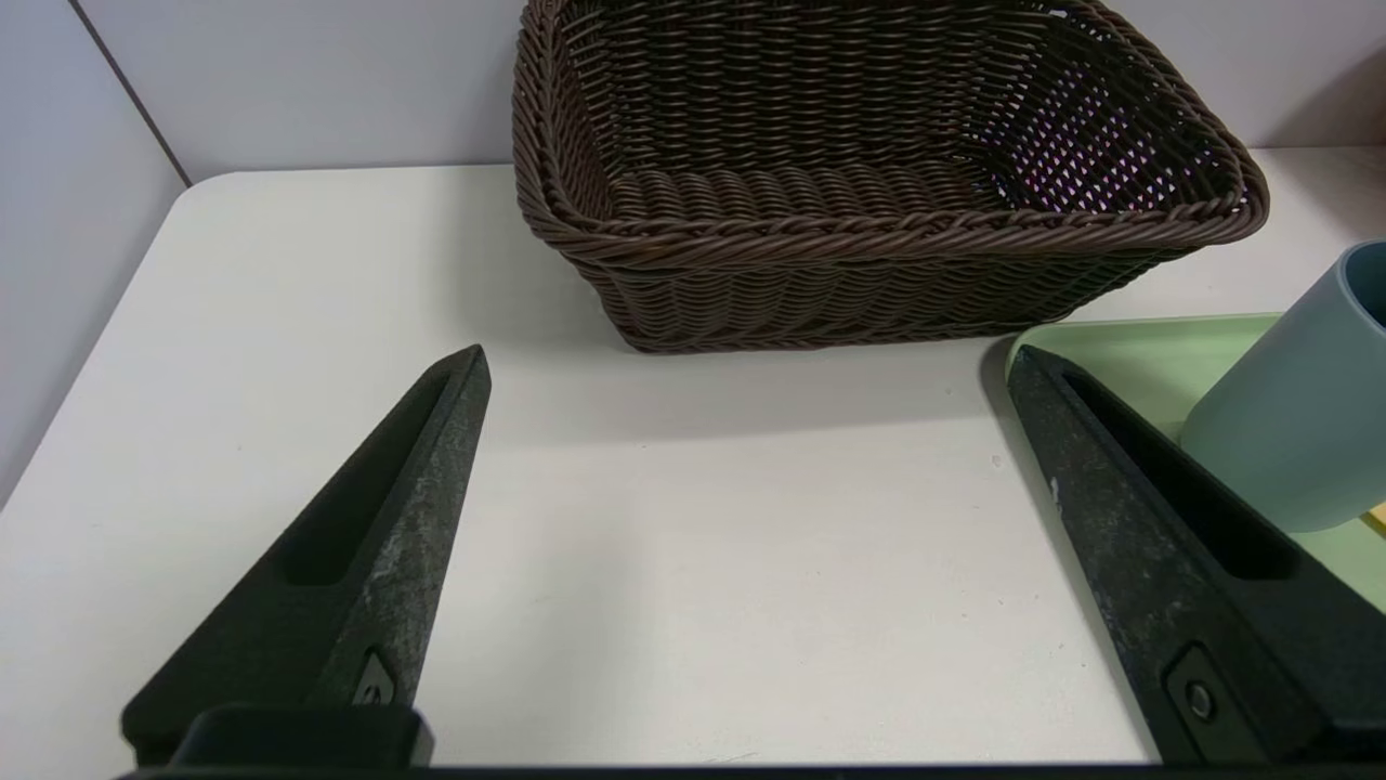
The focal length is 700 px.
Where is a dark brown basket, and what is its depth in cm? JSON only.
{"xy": [866, 164], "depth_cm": 41.5}
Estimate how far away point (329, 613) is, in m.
0.067
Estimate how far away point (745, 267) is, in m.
0.247
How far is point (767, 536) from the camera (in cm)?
27.9
